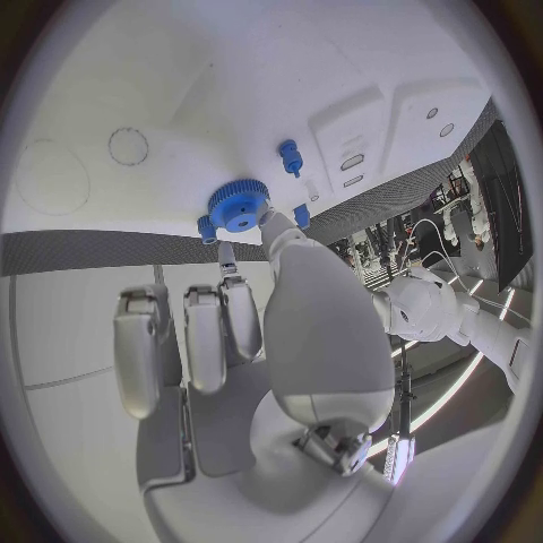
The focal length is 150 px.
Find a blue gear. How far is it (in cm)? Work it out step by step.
Location: (234, 206)
Opposite edges: (238, 180), (238, 231)
Apparent size = 231 − 180 = 51 px
Actual size ≈ 4.5 cm
Distance from the camera = focal length × actual size ÷ apparent size = 150 × 4.5 ÷ 51 = 13.2 cm
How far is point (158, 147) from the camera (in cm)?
6.4
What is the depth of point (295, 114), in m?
0.07
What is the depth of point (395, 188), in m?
0.22
